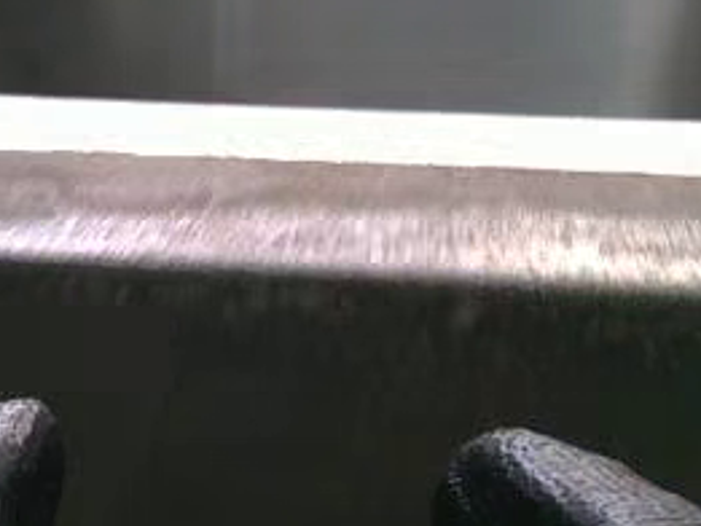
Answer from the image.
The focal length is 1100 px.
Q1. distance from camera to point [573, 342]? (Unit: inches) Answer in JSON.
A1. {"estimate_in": 5.4}

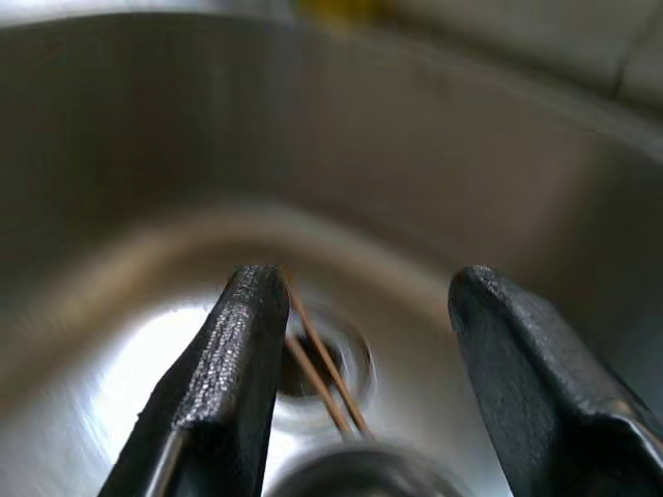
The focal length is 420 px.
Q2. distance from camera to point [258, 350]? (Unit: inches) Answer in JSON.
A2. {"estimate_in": 2.8}

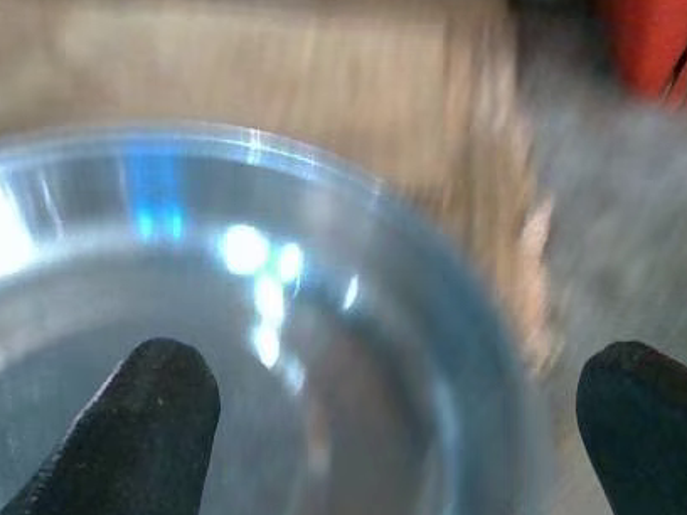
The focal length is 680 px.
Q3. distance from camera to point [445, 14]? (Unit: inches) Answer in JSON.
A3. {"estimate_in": 13.5}

